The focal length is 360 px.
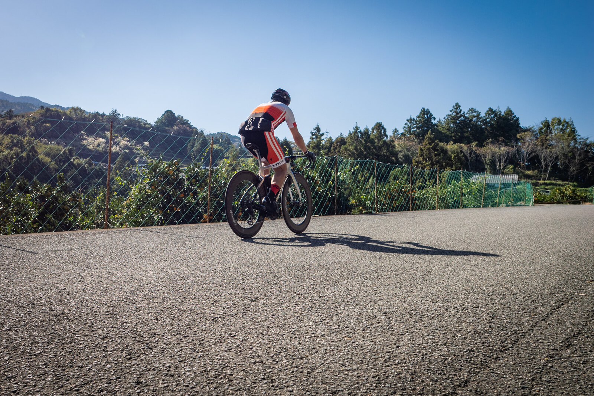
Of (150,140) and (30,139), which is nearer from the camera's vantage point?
(30,139)

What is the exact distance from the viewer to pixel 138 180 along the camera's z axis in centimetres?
577

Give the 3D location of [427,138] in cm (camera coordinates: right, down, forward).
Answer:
(2209, -1015, 6038)

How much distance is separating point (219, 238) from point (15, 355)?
2.72 metres

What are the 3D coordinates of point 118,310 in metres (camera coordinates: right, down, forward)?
(-0.90, 0.57, 1.79)

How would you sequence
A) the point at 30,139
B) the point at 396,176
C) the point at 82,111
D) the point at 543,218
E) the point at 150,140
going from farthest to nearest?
the point at 82,111 → the point at 396,176 → the point at 543,218 → the point at 150,140 → the point at 30,139

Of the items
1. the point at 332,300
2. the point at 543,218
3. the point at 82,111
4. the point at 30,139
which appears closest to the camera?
the point at 332,300

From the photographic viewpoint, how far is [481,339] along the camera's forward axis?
1.55m

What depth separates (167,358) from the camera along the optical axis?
1.32 m

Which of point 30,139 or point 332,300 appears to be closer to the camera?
point 332,300

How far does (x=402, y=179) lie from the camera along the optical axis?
1073 cm

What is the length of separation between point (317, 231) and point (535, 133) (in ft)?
269

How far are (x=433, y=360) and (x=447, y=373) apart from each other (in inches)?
3.6

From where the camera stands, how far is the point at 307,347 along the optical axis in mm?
1439

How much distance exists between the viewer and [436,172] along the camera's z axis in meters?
12.4

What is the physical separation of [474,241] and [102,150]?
499 cm

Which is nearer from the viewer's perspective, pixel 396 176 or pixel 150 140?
pixel 150 140

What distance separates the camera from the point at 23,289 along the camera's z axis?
207 cm

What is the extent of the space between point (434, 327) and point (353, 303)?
448 millimetres

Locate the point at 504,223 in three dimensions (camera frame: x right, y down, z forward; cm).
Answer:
(378, 47, 647)

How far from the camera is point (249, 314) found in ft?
5.81

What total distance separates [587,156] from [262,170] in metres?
77.4

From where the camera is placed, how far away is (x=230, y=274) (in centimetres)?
252
